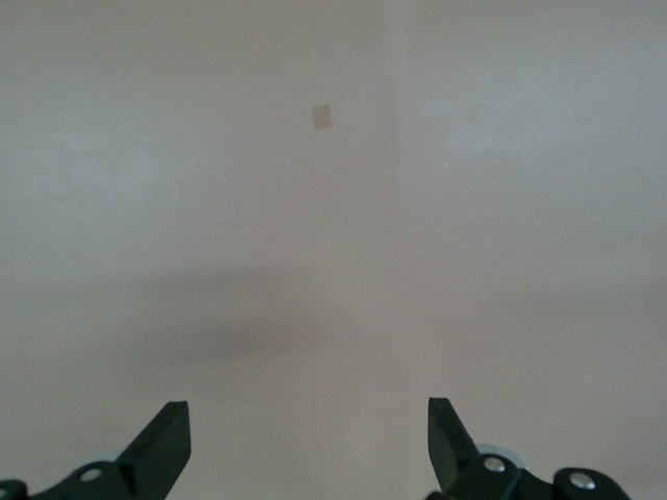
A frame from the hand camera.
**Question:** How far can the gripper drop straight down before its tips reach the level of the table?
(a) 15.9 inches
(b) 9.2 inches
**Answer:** a

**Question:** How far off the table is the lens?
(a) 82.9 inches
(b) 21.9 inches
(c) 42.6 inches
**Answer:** b

